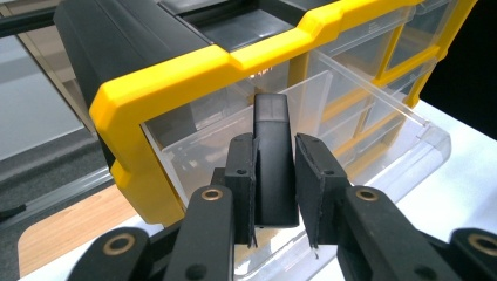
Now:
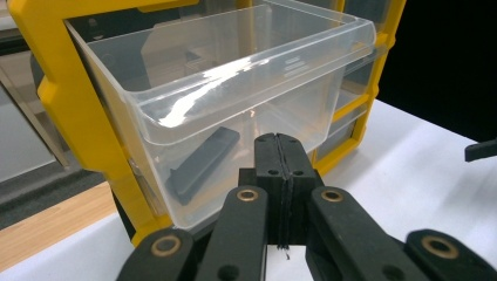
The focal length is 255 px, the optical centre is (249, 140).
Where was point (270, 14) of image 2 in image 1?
[330, 79]
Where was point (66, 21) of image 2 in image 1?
[142, 124]
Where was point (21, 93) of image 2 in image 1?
[49, 62]
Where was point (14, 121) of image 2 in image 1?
[45, 89]
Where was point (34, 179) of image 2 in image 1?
[66, 144]
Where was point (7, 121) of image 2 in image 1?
[38, 89]
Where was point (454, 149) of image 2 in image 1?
[489, 157]
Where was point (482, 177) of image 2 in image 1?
out of view
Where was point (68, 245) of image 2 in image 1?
hidden
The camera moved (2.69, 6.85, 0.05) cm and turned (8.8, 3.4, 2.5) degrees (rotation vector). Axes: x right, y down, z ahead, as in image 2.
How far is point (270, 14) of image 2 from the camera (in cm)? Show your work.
Same point in image 1: (330, 79)
Lens distortion: small
With the camera's turn undone = (330, 79) rotated by (-8.8, -3.4, -2.5) degrees = (310, 117)
Shift in y = 117 - 14 = 103 px
Pixels from centre = 117 - 140 = -23 px
Depth = (focal length · move down - pixels from centre · move ahead) / shift = (255 · 6.85 - (-23) · 0.05) / 103 = (1746.75 - (-1.15)) / 103 = 1747.9 / 103 = 17.0 cm
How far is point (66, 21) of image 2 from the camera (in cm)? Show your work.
Same point in image 1: (142, 124)
Lens distortion: small
With the camera's turn undone = (142, 124) rotated by (-8.8, -3.4, -2.5) degrees = (124, 169)
Shift in y = 169 - 21 = 148 px
Pixels from centre = 169 - 140 = 29 px
Depth = (focal length · move down - pixels from centre · move ahead) / shift = (255 · 6.85 - 29 · 0.05) / 148 = (1746.75 - 1.45) / 148 = 1745.3 / 148 = 11.8 cm
